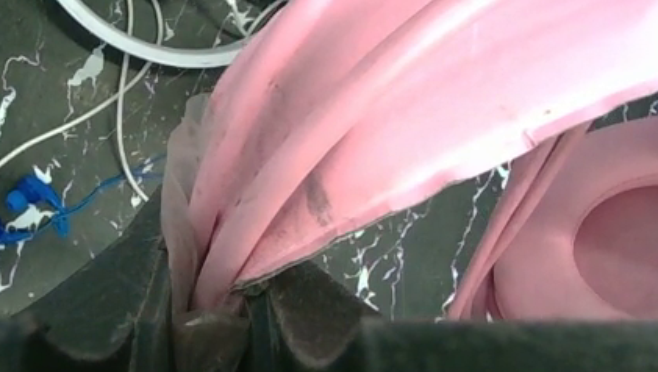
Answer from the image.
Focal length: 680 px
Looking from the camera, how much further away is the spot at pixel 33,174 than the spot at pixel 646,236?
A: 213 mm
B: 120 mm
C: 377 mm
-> A
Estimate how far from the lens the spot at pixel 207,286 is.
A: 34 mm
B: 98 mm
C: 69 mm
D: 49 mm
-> B
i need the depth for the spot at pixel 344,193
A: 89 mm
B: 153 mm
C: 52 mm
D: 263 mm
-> A
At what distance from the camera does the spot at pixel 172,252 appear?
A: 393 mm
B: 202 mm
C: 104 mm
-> C
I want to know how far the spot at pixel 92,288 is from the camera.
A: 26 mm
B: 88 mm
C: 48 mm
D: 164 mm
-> B
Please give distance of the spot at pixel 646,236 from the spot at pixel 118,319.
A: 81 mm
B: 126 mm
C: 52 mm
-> B
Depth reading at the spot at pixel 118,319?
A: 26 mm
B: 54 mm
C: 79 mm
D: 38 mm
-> C
